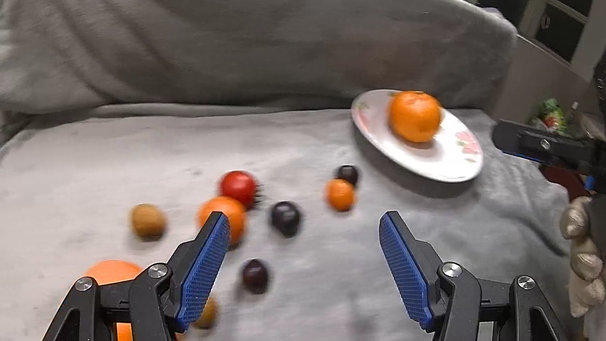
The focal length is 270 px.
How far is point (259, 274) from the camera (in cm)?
16.9
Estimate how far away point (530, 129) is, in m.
0.126
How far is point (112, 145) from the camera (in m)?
0.242
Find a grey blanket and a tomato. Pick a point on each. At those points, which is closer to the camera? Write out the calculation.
Grey blanket: at (237, 22), depth ≈ 25.2 cm
Tomato: at (237, 185), depth ≈ 21.4 cm
Comparison: 21.4 < 25.2
Closer to the camera: tomato
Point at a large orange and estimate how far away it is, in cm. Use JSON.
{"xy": [415, 112], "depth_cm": 30.6}
